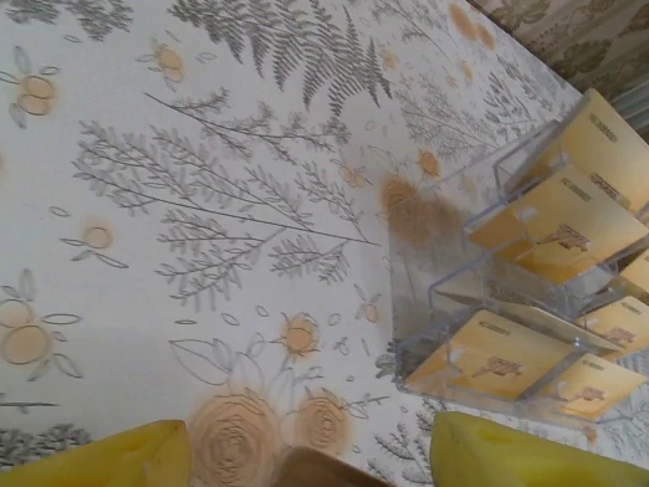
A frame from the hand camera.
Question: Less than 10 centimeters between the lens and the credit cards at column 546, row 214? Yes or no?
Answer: No

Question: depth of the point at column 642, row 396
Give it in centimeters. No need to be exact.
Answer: 43 centimeters

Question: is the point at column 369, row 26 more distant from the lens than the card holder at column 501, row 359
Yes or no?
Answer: Yes

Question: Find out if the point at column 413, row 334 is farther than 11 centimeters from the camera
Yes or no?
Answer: Yes

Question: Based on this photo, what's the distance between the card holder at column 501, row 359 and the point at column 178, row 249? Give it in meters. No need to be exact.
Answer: 0.17 meters

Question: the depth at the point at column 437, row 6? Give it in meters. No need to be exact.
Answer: 0.44 meters

